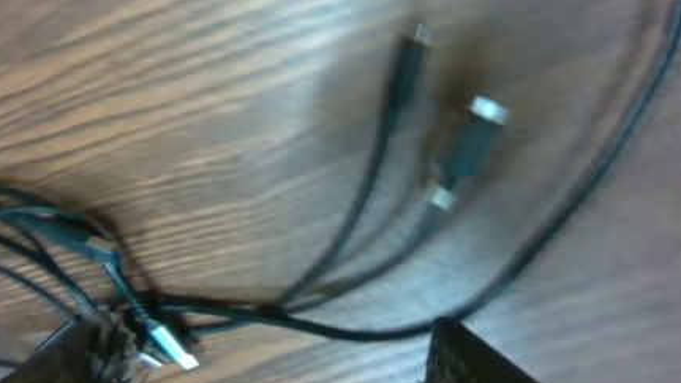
Taking point (588, 144) as the reference, point (443, 312) is farther away by 3.4 centimeters.
As far as I can tell, point (367, 206) is 21.2 centimeters from the camera.
The depth of point (138, 204) is 22.5 centimeters.
The estimated distance from point (367, 206) to point (136, 65) is 11.1 centimeters.
